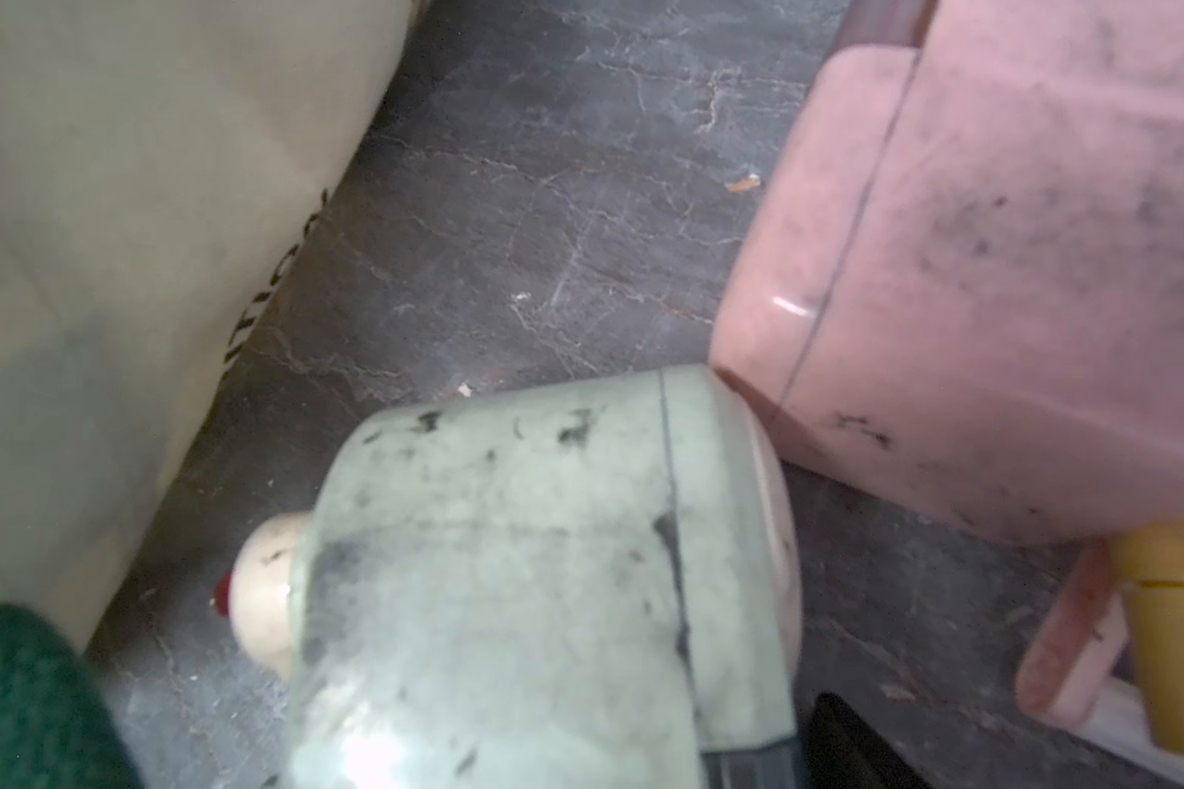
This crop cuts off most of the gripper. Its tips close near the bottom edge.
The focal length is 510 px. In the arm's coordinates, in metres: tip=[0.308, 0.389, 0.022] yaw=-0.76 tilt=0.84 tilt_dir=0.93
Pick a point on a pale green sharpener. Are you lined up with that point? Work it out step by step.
Pale green sharpener: at (523, 595)
Going straight down, the gripper lands at: (613, 743)
Offset right in the picture ≈ -0.004 m
Offset up in the picture ≈ 0.019 m
Picture right, in the arm's axes = (cos(yaw), sin(yaw)) = (cos(-0.76), sin(-0.76)) = (0.725, -0.689)
Picture up, in the arm's axes = (-sin(yaw), cos(yaw)) = (0.689, 0.725)
Move = offset right × picture right + offset up × picture up = -0.004 × (0.725, -0.689) + 0.019 × (0.689, 0.725) = (0.010, 0.017) m
Goal = tip + move = (0.308, 0.389) + (0.010, 0.017) = (0.318, 0.406) m
Length of the move = √(0.010² + 0.017²) = 0.01972 m
Lined up (within 0.02 m)? 0.01972 < 0.02, so yes
